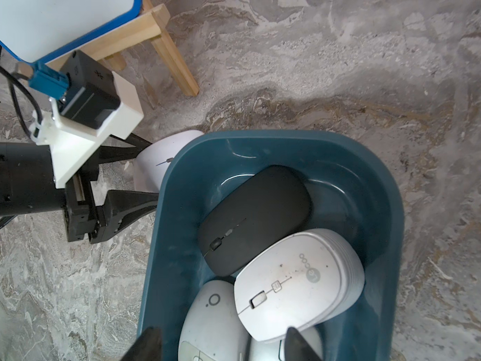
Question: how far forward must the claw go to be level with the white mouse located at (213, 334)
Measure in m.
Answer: About 0.068 metres.

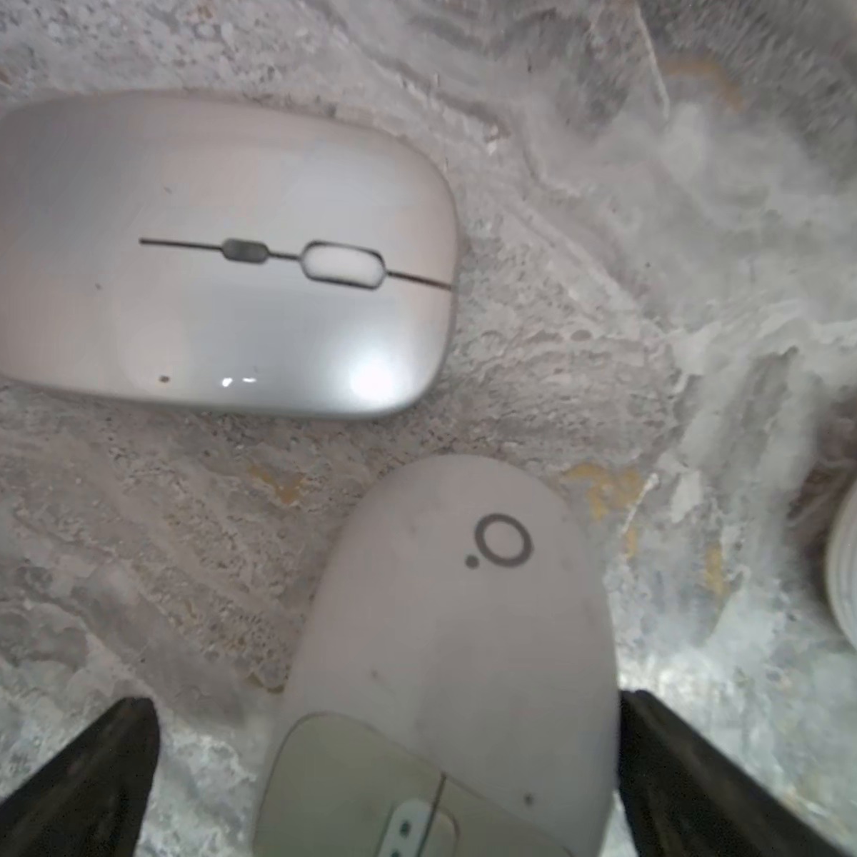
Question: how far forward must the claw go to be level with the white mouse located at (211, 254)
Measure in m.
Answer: About 0.036 metres.

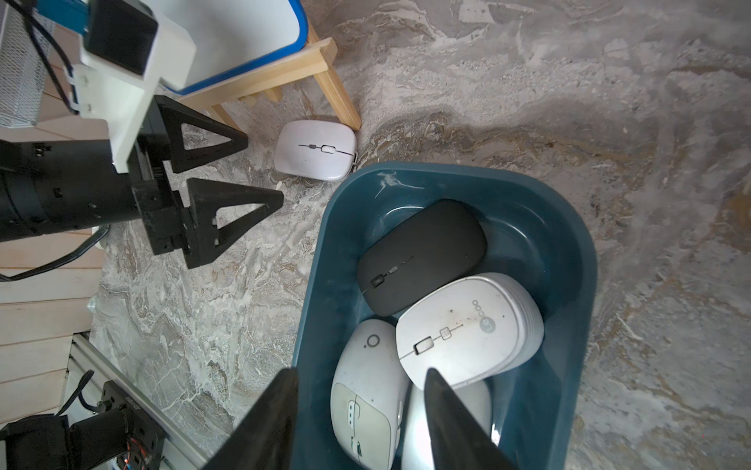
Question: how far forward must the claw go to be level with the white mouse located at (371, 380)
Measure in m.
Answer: About 0.072 metres.

